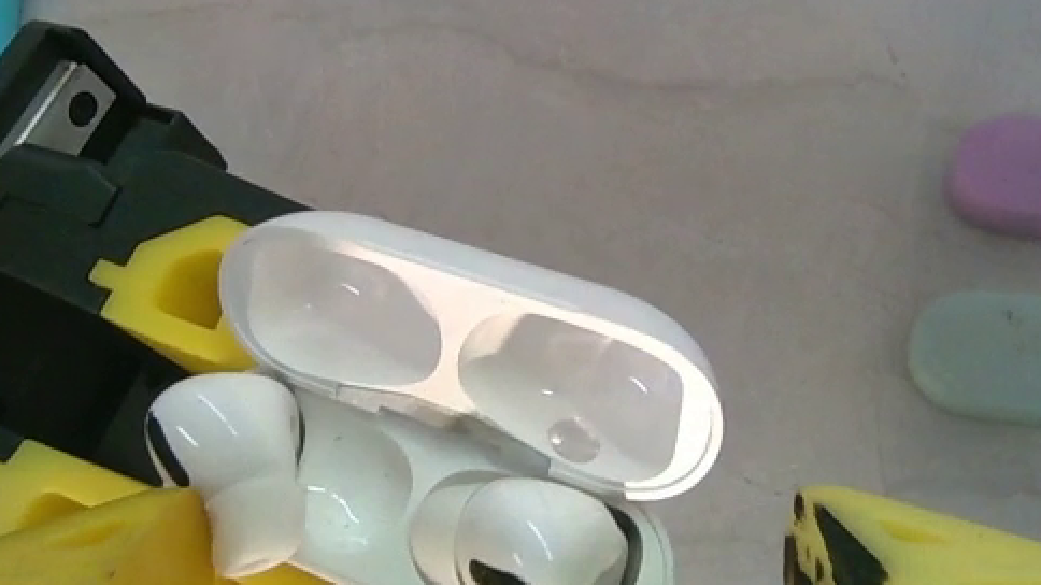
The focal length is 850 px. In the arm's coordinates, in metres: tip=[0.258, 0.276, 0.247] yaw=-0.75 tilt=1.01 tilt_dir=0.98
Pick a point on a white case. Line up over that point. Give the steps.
White case: pixel (452, 319)
Spot straight below the gripper: (496, 532)
Gap right in the picture ≈ -0.001 m
Gap up in the picture ≈ 0.021 m
Picture right, in the arm's axes = (cos(yaw), sin(yaw)) = (cos(-0.75), sin(-0.75)) = (0.732, -0.682)
Picture up, in the arm's axes = (-sin(yaw), cos(yaw)) = (0.682, 0.732)
Move = gap right × picture right + gap up × picture up = -0.001 × (0.732, -0.682) + 0.021 × (0.682, 0.732) = (0.014, 0.016) m
Goal = tip + move = (0.258, 0.276) + (0.014, 0.016) = (0.272, 0.292) m
Distance to move = √(0.014² + 0.016²) = 0.021 m
Lined up before the move (within 0.02 m)? 0.021 ≥ 0.02, so no
